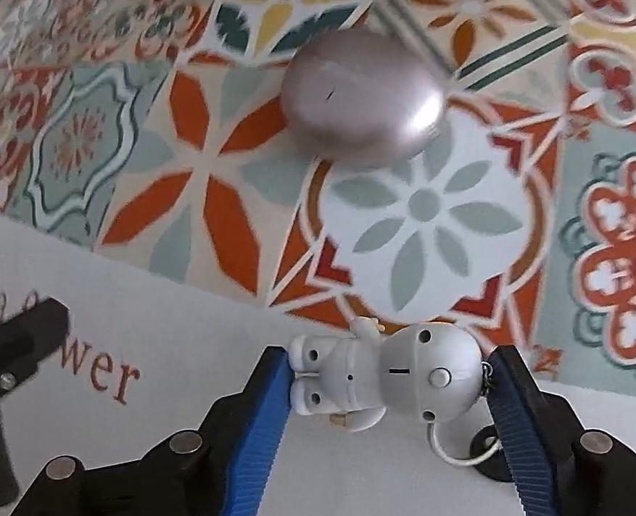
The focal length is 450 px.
Q1. So how far is the spot at column 36, row 56 from the spot at column 222, row 67 in cm?
A1. 18.6 centimeters

Q2. Please verify whether the lens is less than 50 centimeters from the spot at column 36, row 56.
A2. yep

Q3. So which is further, the spot at column 556, row 68 or the spot at column 635, row 368?
A3. the spot at column 556, row 68

Q4. Which is more close to camera, the spot at column 573, row 196 or the spot at column 91, row 222?
A4. the spot at column 573, row 196

Q5. The spot at column 222, row 67: more than 30 centimeters from the lens or not?
A5. nope

Q6. How far apart are the spot at column 91, row 222 and the spot at column 351, row 136 in real space, point to point in cm?
A6. 13.2 centimeters

Q7. camera to the spot at column 351, row 136 distance pls
Answer in cm.
A7. 13.8 centimeters

